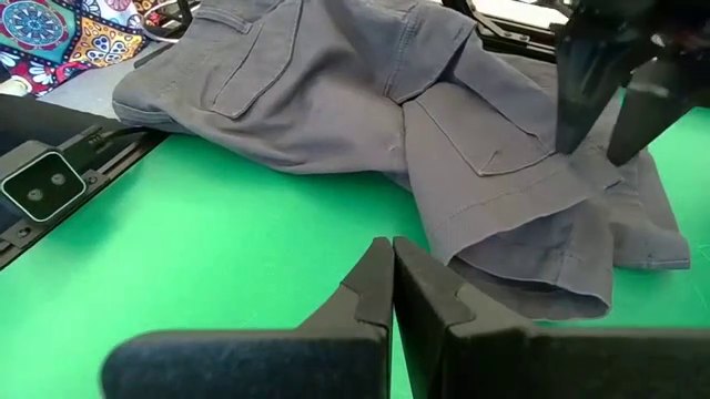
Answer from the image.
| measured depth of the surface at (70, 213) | 0.286 metres |
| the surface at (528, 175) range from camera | 0.249 metres |
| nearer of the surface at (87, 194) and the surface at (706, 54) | the surface at (706, 54) |
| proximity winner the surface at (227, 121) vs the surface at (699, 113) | the surface at (227, 121) |
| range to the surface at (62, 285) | 0.246 metres |
